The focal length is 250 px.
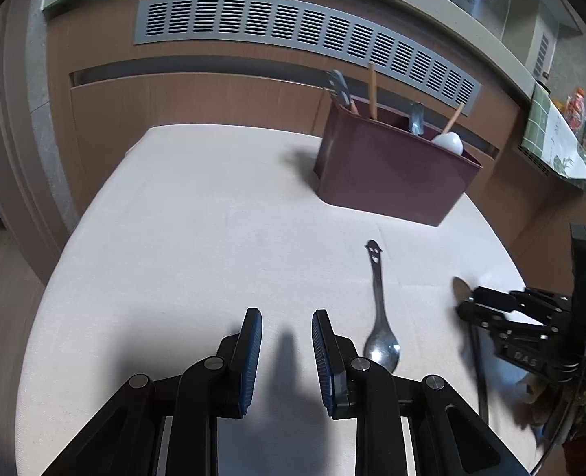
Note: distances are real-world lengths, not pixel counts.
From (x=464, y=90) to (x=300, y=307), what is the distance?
47.7 centimetres

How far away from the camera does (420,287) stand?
0.21 meters

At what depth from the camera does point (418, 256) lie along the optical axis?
24.2 cm

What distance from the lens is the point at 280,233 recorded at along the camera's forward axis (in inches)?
8.65

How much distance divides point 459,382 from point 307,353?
0.14 metres

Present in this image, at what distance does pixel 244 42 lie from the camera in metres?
0.27

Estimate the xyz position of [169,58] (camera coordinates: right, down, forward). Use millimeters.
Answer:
(-182, -274, 270)

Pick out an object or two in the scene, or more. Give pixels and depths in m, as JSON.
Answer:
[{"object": "small metal spoon", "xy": [380, 313], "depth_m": 0.182}, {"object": "grey vent grille", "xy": [305, 36], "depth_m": 0.273}, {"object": "maroon utensil holder", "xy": [394, 175], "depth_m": 0.238}, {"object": "white table", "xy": [186, 228], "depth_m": 0.201}]

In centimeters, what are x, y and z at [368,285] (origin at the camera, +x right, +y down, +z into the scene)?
(6.3, 3.9, 20.0)

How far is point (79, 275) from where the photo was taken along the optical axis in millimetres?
141

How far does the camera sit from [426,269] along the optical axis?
0.758 feet

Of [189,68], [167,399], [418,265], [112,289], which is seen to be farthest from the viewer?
[189,68]

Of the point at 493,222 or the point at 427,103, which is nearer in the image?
the point at 427,103

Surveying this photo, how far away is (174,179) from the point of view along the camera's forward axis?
243 mm

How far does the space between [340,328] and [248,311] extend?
0.08 m

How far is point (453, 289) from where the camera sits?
0.722ft

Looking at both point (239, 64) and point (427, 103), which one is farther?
point (427, 103)

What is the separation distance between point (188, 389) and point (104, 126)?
464mm
